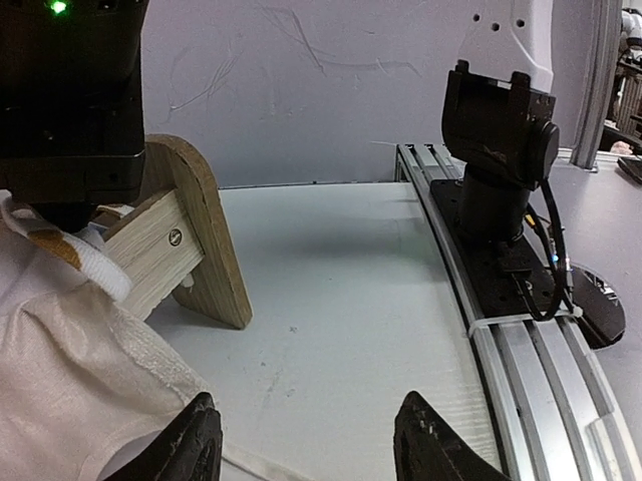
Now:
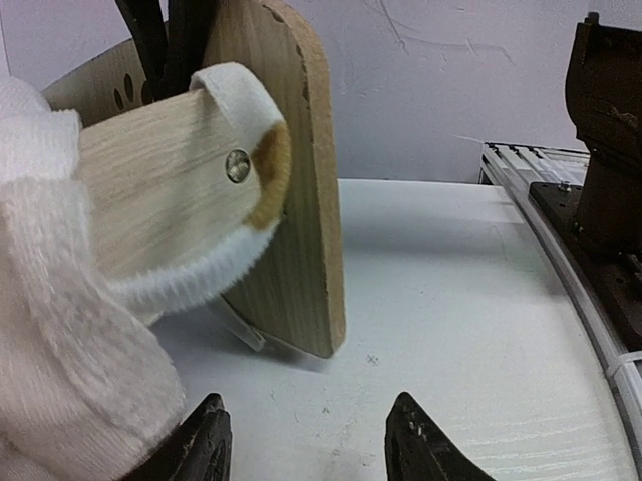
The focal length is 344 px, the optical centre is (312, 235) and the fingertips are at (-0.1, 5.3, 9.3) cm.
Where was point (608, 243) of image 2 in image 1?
[480, 234]
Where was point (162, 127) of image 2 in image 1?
[138, 230]
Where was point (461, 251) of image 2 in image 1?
[364, 245]
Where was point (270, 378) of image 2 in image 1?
[226, 347]
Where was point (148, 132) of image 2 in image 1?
[133, 234]
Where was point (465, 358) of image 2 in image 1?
[358, 325]
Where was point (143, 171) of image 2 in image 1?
[133, 252]
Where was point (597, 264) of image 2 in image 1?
[469, 252]
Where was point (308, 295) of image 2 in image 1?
[224, 292]
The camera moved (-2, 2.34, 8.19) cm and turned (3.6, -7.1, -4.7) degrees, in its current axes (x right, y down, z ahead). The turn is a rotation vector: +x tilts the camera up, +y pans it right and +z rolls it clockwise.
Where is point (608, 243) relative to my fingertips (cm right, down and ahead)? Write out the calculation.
In image 1: (480, 234)
Lens distortion: too large to triangulate
Estimated depth ~ 16.8 cm
Right of the camera ~ 19.5 cm
Down from the camera ~ 0.5 cm
Offset = (right, down, depth) - fingertips = (19.5, 0.5, 16.8) - (-0.1, 5.3, 9.3) = (19.6, -4.8, 7.5) cm
Between the fingers? no
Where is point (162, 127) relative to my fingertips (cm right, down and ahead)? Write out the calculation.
In image 1: (138, 230)
Lens distortion: large, but it has little effect on this depth
Without the rotation = (138, 230) rotated by (-3.6, 7.1, 4.7) degrees = (189, 240)
Parallax in y = 240 - 127 = 113 px
Pixels from centre = 240 - 235 = 5 px
Depth = (focal length * move down - pixels from centre * move ahead) / parallax = (344 * 2.34 - 5 * 8.19) / 113 = (804.96 - 40.95) / 113 = 764.01 / 113 = 6.8 cm
Right of the camera ~ -3.3 cm
Down from the camera ~ -2.3 cm
Offset = (right, down, depth) - fingertips = (-3.3, -2.3, 6.8) - (-0.1, 5.3, 9.3) = (-3.2, -7.6, -2.5) cm
Between the fingers? no
